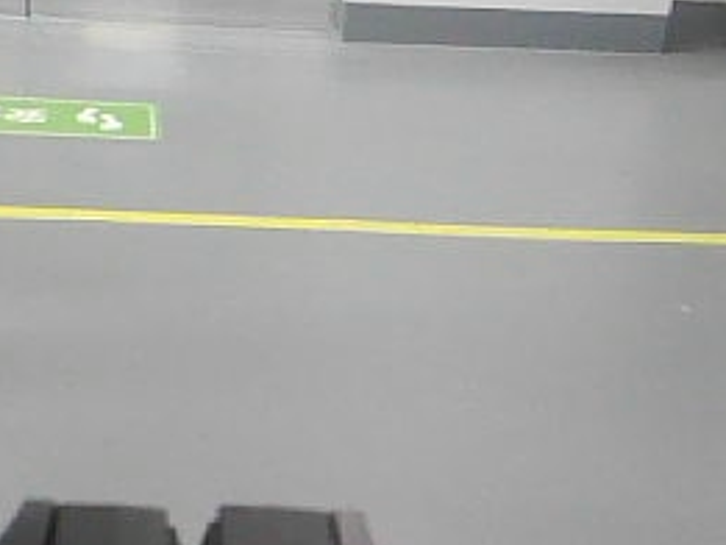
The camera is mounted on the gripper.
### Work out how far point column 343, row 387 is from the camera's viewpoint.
2.129 m

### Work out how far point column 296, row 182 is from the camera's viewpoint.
2.970 m

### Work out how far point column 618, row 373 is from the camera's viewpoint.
2.290 m

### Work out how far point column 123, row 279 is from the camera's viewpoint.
2.398 m

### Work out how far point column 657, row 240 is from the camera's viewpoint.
2.880 m

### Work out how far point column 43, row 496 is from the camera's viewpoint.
1.748 m

